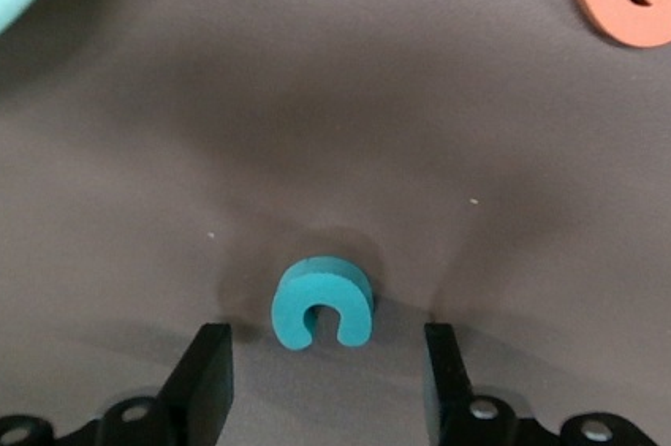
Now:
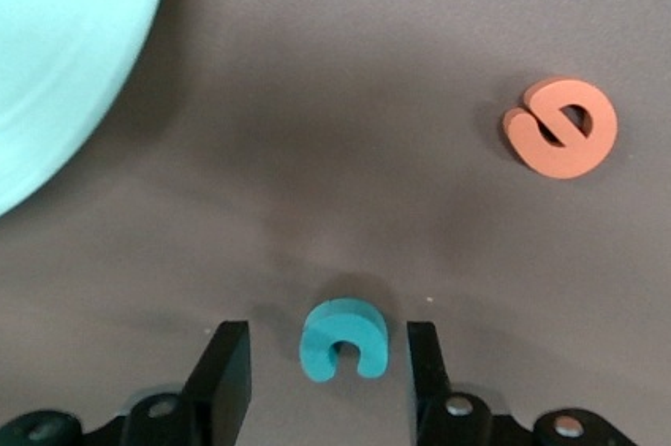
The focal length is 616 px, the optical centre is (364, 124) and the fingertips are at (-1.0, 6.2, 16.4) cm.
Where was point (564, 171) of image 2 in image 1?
[649, 38]
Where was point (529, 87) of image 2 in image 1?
out of view
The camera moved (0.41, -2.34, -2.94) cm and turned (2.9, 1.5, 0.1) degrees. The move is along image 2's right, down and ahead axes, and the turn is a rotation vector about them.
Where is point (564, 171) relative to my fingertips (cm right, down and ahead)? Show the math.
Match in image 1: (649, 38)
Lens distortion: small
Without the rotation = (649, 38) rotated by (-2.9, -1.5, -0.1) degrees = (628, 70)
Disparity in y = 70 - 171 = -101 px
Pixels from centre = 70 - 124 = -54 px
Depth = (focal length * move down - pixels from centre * move ahead) / disparity = (616 * (-2.34) - (-54) * (-2.94)) / (-101) = (-1441.44 - 158.76) / (-101) = -1600.2 / (-101) = 15.8 cm
Right of the camera = (x - centre x) * depth / focal length = (564 - 364) * 15.8 / 616 = 5.1 cm
Down from the camera = (y - centre y) * depth / focal length = (171 - 124) * 15.8 / 616 = 1.2 cm
Offset = (right, down, depth) - fingertips = (5.1, 1.2, 15.8) - (-1.0, 6.2, 16.4) = (6.1, -5.0, -0.6) cm
Would the fingertips close on that exact spot? no
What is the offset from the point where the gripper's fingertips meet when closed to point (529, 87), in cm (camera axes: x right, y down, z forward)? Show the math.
Match in image 1: out of view, so can't triangulate
Depth: about 15.7 cm
Right of the camera = (x - centre x) * depth / focal length = (529 - 364) * 15.7 / 616 = 4.2 cm
Down from the camera = (y - centre y) * depth / focal length = (87 - 124) * 15.7 / 616 = -0.9 cm
Offset = (right, down, depth) - fingertips = (4.2, -0.9, 15.7) - (-1.0, 6.2, 16.4) = (5.2, -7.1, -0.7) cm
Would the fingertips close on that exact spot? no
